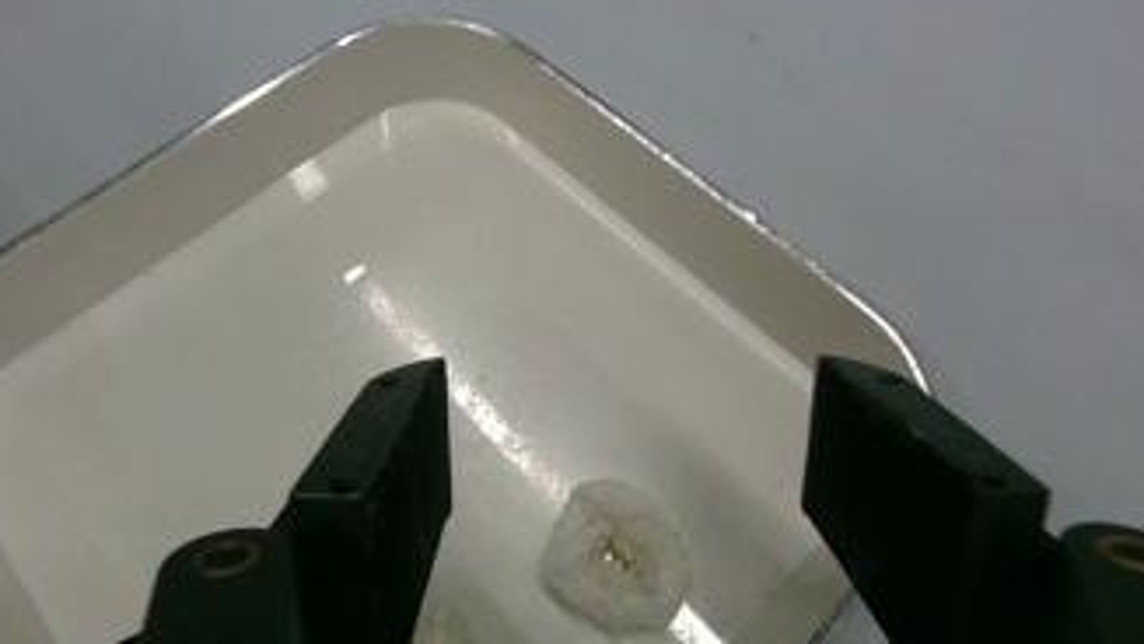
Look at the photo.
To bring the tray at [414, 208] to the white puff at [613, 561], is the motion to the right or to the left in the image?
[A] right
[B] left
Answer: [A] right
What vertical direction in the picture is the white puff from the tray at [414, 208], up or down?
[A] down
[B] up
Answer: [A] down
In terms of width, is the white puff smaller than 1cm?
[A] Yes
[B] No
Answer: [B] No
